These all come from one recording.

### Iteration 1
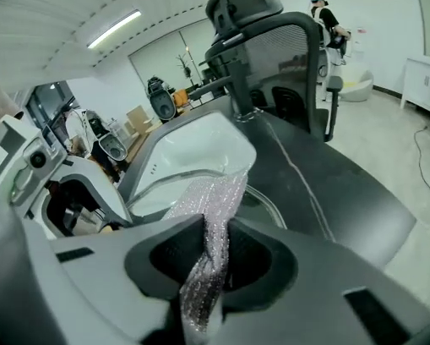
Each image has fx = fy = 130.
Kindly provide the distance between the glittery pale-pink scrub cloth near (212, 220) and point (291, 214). About 0.089 metres

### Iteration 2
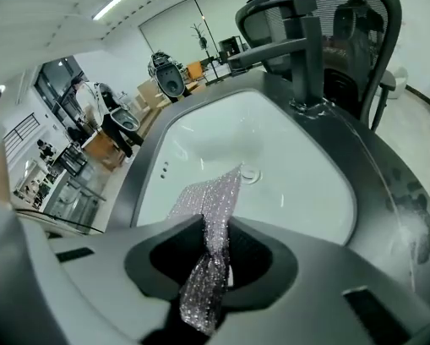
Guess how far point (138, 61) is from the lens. About 2.539 metres

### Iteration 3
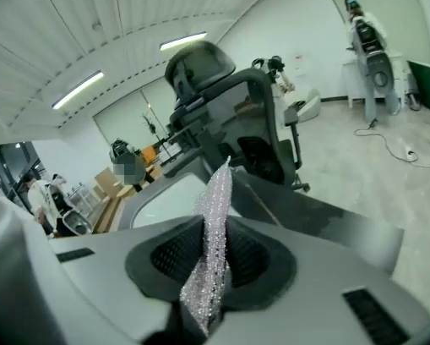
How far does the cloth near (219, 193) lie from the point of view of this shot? About 0.108 metres
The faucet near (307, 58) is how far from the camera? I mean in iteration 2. About 0.113 metres
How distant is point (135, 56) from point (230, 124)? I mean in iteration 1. About 4.565 metres
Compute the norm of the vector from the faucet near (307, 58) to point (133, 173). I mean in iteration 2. About 0.398 metres
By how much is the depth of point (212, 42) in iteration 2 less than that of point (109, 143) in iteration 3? 0.732 metres
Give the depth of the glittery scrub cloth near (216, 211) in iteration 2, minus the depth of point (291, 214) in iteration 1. -0.025 metres
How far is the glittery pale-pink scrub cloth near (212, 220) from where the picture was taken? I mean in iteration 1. About 0.099 metres
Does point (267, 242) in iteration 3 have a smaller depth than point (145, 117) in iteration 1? Yes
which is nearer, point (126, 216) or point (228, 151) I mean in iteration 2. Point (126, 216)
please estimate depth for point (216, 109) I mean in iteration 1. About 0.497 metres
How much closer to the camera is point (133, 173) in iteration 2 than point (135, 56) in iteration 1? 2.226 metres
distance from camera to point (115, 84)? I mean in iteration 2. About 2.828 metres
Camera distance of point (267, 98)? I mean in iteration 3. About 0.368 metres
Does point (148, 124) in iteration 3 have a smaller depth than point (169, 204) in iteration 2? No
